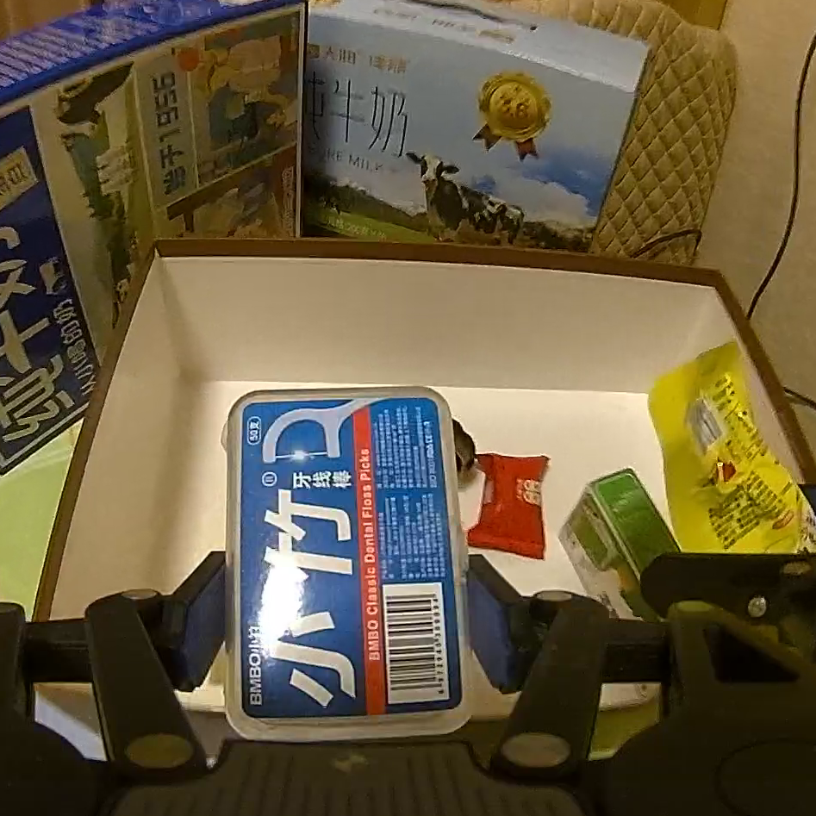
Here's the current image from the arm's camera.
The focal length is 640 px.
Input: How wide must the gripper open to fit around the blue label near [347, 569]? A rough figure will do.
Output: About 5 centimetres
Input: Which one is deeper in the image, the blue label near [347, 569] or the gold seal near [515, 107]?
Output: The gold seal
